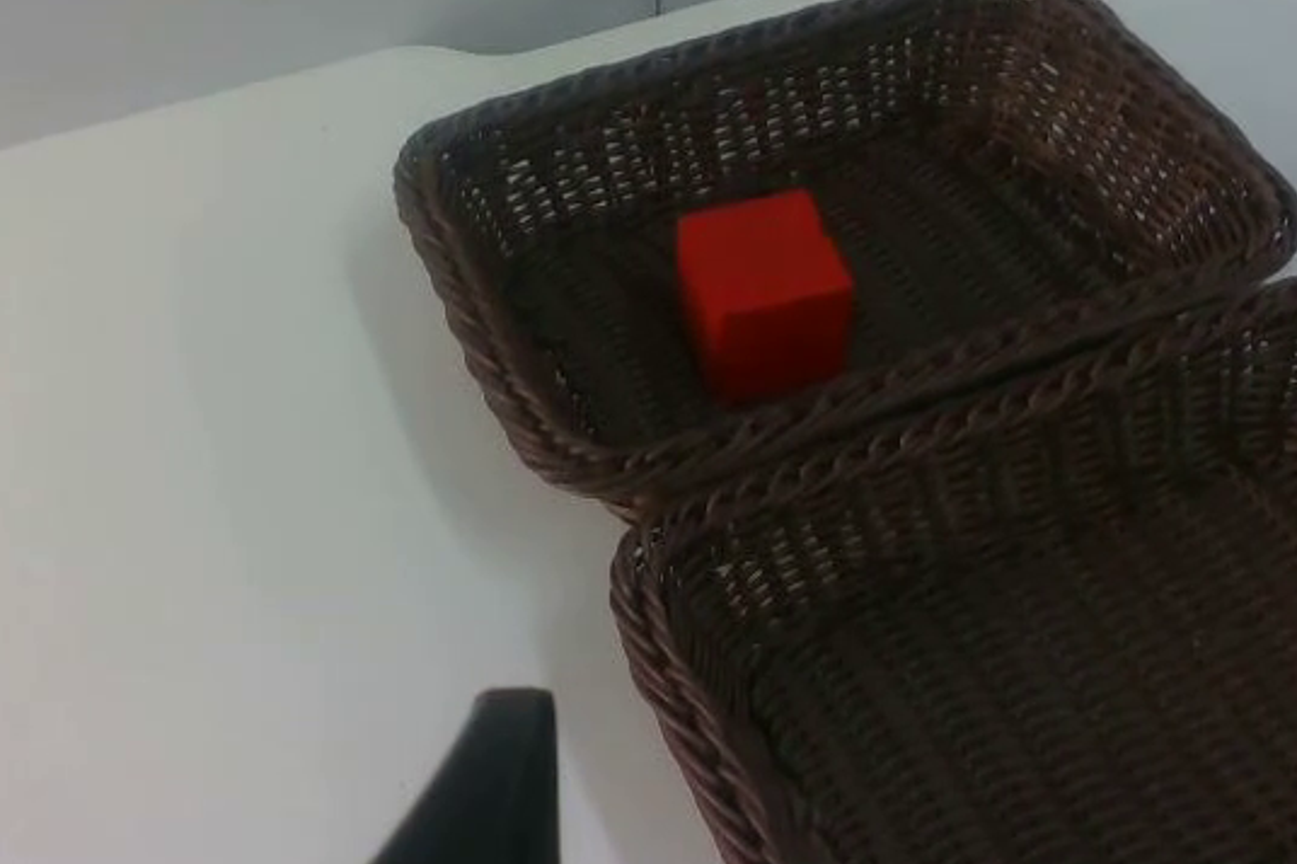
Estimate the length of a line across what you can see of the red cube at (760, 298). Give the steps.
True span ≈ 5.7 cm
Edges: (688, 314), (851, 278)
Apparent span = √((851 − 688)² + (314 − 278)²) = 167 px
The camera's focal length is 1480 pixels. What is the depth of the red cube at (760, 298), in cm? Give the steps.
Depth = focal length × true span / apparent span = 1480 × 5.7 / 167 = 50.5 cm
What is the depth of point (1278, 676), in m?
0.469
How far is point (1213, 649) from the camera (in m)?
0.476
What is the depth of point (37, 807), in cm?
47.1
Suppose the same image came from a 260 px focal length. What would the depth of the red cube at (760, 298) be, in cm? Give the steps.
Depth = focal length × true span / apparent span = 260 × 5.7 / 167 = 8.9 cm
